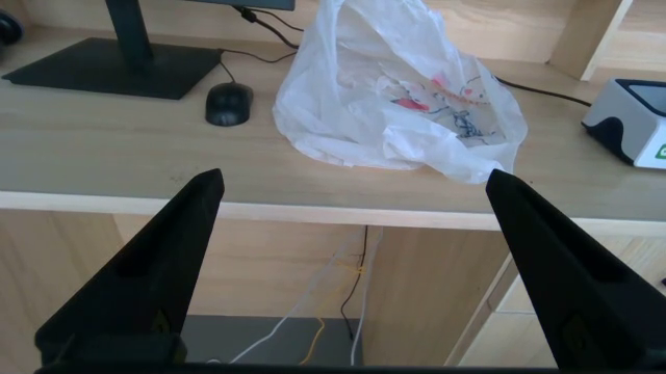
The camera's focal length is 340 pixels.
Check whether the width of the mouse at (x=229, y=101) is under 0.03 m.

Nope.

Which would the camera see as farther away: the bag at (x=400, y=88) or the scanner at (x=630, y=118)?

bag

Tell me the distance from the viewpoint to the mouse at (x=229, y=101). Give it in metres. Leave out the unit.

0.391

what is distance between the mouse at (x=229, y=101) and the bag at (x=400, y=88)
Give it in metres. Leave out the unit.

0.251

